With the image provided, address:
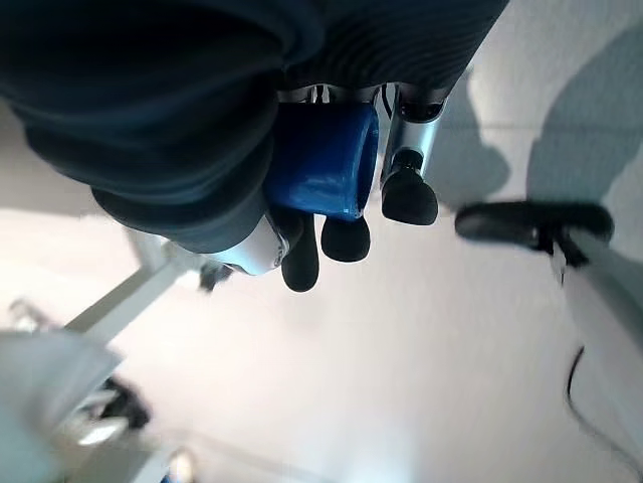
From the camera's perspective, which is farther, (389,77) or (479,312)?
(479,312)

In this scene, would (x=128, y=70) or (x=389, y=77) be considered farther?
(x=389, y=77)

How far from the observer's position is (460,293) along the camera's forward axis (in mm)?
549

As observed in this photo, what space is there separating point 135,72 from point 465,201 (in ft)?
1.663

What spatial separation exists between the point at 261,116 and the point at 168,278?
47.8 centimetres

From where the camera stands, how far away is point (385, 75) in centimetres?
9.1

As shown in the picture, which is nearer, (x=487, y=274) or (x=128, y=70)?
(x=128, y=70)

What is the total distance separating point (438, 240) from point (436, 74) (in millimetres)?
461

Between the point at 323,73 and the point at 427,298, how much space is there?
0.545 metres

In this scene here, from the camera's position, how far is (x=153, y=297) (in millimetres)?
452

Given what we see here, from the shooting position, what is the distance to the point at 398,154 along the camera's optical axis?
0.143m

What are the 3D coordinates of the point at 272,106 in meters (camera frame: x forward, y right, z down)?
(0.068, -0.007, -0.032)

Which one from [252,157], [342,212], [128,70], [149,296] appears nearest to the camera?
[128,70]

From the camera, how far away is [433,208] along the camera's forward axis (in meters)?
0.118

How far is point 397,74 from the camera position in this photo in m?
0.091

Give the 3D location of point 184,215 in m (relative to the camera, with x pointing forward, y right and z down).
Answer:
(0.068, -0.026, -0.009)

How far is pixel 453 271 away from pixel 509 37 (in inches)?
12.80

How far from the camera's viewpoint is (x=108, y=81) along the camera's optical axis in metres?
0.042

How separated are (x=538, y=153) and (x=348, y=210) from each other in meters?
0.445

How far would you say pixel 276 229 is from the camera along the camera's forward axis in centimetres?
10.1

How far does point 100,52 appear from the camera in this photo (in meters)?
0.041

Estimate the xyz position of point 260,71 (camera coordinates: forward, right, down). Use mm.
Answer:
(57, -8, -33)

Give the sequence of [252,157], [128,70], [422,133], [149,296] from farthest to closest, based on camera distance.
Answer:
[149,296], [422,133], [252,157], [128,70]
